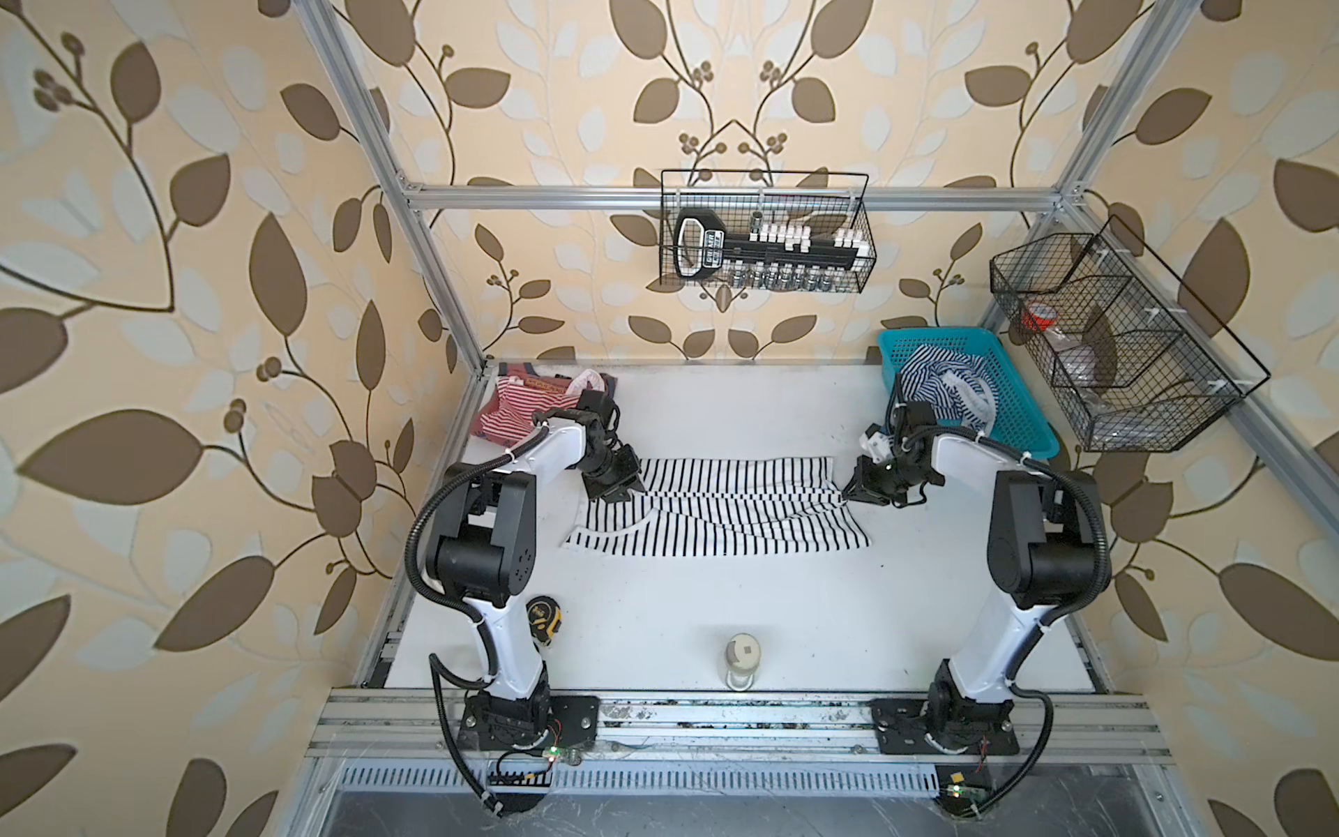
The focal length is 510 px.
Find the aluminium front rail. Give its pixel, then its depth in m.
(390, 750), 0.739 m
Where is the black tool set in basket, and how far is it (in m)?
(769, 254), 0.850 m
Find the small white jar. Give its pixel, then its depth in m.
(743, 650), 0.722 m
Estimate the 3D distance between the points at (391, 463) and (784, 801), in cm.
83.7
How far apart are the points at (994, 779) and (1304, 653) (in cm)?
38.4
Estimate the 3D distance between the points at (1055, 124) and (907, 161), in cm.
23.4
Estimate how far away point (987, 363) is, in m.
1.137
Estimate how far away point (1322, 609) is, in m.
0.562
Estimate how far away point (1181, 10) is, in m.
0.709
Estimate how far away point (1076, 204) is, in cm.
89.6
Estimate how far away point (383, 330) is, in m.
0.914
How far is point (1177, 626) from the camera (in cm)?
73.3
